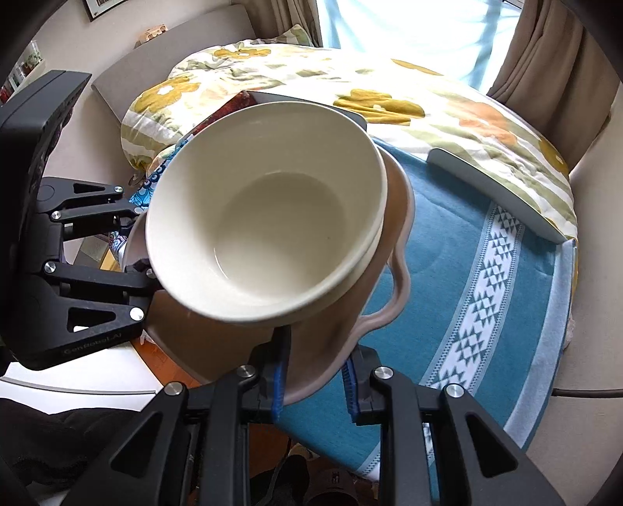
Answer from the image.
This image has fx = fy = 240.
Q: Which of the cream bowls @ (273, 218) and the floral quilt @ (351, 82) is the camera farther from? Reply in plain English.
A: Between the floral quilt @ (351, 82) and the cream bowls @ (273, 218), the one that lies farther from the camera is the floral quilt.
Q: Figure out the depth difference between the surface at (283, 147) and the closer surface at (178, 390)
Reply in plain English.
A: From the camera, the surface at (283, 147) is more distant than the surface at (178, 390) by 0.061 m.
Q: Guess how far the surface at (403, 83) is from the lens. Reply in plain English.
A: The camera sees the surface at (403, 83) at a depth of 0.677 m.
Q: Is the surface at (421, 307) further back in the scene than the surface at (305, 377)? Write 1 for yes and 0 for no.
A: 1
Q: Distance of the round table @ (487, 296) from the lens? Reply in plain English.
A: Along the camera's viewing axis, the round table @ (487, 296) is 0.228 m out.
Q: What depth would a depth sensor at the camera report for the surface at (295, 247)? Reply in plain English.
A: The depth of the surface at (295, 247) is 0.128 m.
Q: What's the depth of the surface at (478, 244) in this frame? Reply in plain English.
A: In camera coordinates, the surface at (478, 244) has a depth of 0.252 m.
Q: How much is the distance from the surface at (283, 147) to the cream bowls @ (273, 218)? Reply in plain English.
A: A string stretched from the surface at (283, 147) to the cream bowls @ (273, 218) would measure 0.043 m.
